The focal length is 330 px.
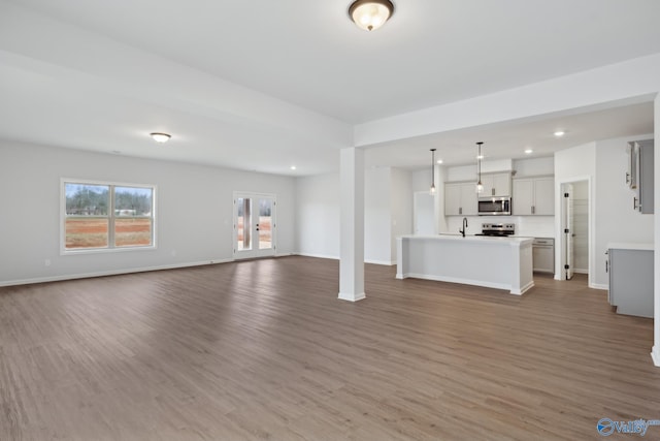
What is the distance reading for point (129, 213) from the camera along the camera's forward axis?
803 centimetres

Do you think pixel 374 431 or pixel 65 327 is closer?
pixel 374 431

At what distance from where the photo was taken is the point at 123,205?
793 centimetres

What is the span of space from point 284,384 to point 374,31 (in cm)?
292

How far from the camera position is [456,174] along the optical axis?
918 centimetres

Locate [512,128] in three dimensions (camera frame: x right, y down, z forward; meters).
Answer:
(2.91, -1.47, 5.29)

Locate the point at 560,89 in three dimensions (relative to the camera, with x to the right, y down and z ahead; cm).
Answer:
(240, -137, 345)

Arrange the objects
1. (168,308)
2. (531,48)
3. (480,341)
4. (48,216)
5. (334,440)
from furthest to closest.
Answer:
(48,216), (168,308), (480,341), (531,48), (334,440)

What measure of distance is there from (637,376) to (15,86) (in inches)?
268

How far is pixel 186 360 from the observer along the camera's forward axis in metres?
3.09

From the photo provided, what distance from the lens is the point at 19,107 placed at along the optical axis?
14.7 feet

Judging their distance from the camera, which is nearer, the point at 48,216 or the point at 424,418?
the point at 424,418

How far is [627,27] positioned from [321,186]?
891 cm

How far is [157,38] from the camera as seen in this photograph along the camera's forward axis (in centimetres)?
274

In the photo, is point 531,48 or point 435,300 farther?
point 435,300

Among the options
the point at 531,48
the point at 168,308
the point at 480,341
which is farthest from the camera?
the point at 168,308

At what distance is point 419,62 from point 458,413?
2.97 metres

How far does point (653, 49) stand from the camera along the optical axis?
2.90 m

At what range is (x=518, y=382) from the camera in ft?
8.74

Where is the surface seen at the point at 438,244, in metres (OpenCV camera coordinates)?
(2.28, 0.50, 6.95)

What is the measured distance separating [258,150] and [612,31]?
589 cm

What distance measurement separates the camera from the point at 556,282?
6.75 m

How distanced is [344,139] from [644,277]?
4.53 meters
